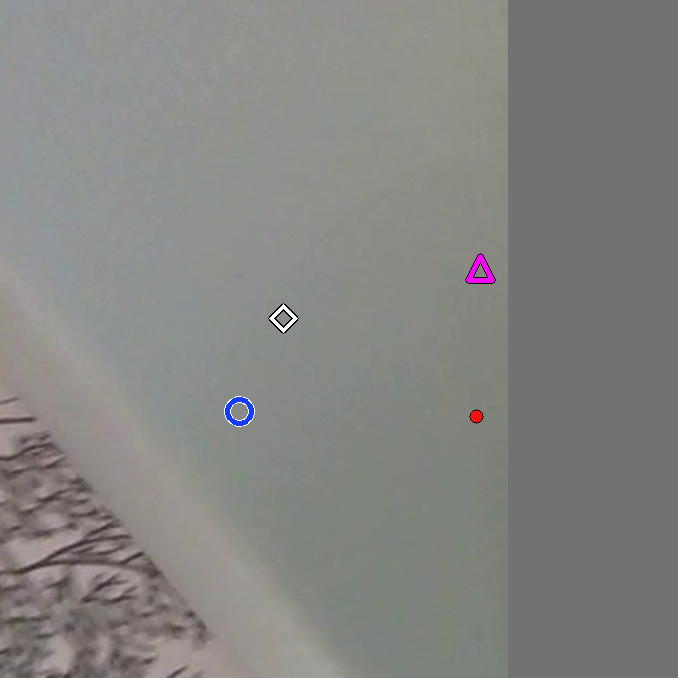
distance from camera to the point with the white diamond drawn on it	2.6 inches
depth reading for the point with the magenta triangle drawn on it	2.8 inches
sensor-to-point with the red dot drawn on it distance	2.6 inches
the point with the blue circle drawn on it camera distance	2.5 inches
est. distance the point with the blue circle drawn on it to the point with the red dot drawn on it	0.7 inches
